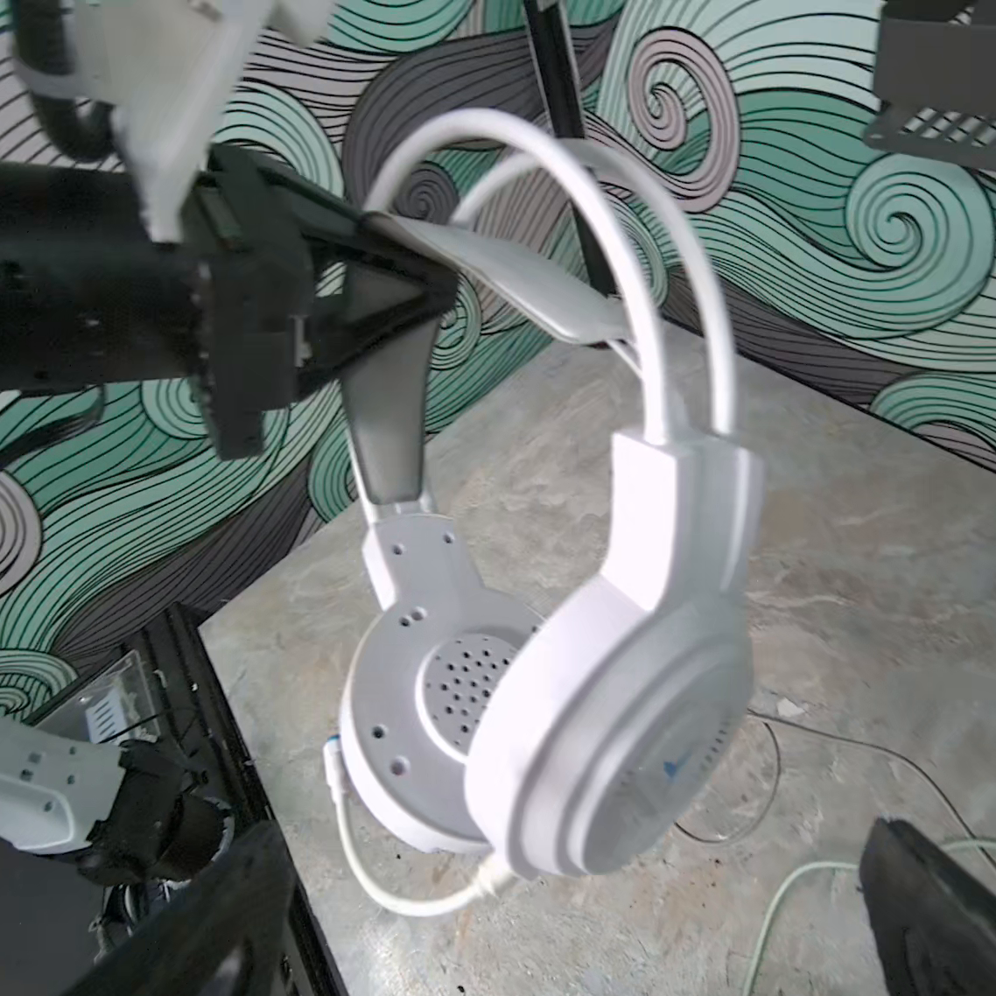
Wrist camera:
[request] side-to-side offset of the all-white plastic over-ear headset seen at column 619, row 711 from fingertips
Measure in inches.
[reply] 0.5 inches right
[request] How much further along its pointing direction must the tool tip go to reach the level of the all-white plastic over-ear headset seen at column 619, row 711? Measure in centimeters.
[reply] 4.8 centimeters
